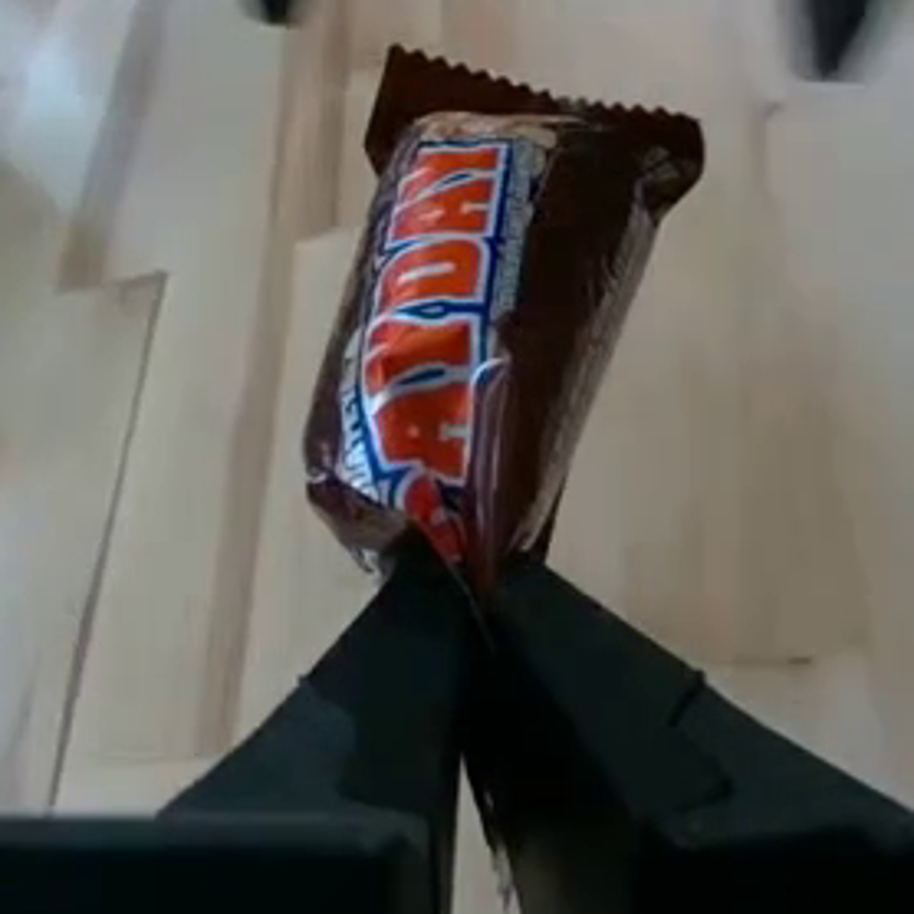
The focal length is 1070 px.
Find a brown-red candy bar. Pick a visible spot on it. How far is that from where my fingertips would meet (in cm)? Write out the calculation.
Where the fingertips would meet: pixel (473, 594), depth: about 11.0 cm
Brown-red candy bar: pixel (481, 333), depth: about 10.8 cm
Ahead = object depth - fingertip depth = 10.8 - 11.0 = -0.2 cm
Right of the fingertips: about 0.1 cm
Down from the fingertips: about -2.7 cm
Straight-line distance = sqrt(ahead^2 + right^2 + down^2) = sqrt((-0.2)^2 + 0.1^2 + (-2.7)^2) = 2.7 cm
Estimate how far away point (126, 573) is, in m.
0.27
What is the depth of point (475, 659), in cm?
8.8
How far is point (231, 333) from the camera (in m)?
0.31
